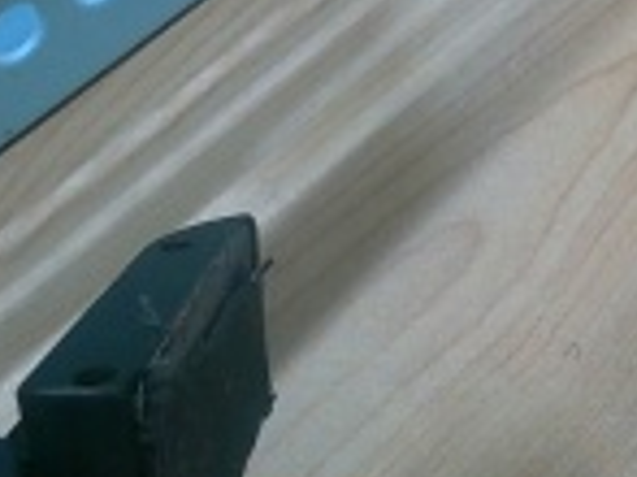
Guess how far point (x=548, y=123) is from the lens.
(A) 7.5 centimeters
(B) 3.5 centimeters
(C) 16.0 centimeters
C
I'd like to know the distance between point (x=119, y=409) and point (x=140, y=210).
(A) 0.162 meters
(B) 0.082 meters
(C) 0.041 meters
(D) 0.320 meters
B
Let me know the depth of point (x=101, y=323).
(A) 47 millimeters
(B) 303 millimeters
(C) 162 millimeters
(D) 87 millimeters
D
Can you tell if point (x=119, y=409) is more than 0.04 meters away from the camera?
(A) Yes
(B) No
A
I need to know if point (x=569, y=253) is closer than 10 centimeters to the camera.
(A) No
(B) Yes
A
